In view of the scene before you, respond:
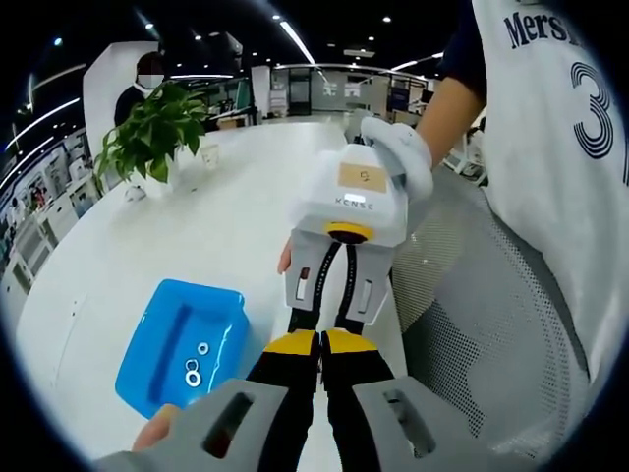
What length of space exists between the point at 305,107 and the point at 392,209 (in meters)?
6.346

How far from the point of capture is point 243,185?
528mm

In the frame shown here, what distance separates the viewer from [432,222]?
0.904ft

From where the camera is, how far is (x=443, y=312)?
0.228m

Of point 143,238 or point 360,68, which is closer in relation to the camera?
point 143,238

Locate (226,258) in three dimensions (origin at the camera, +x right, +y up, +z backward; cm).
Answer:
(-15.0, -3.5, -31.5)

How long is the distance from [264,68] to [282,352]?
667.0 cm

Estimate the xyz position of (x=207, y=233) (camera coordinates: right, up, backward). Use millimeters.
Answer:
(-216, 7, -365)

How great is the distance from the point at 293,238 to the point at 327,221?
0.063 meters

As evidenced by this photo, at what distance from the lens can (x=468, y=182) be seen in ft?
0.715

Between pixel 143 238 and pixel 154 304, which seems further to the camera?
pixel 143 238

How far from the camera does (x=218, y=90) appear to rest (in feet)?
13.757

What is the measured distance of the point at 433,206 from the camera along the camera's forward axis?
0.902 ft

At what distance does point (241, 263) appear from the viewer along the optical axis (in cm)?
30.7

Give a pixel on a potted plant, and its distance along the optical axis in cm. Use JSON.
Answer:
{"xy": [155, 133], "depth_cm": 33.7}

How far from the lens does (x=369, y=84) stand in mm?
4543

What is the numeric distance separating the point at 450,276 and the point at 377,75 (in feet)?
20.865

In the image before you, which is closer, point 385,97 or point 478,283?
point 478,283
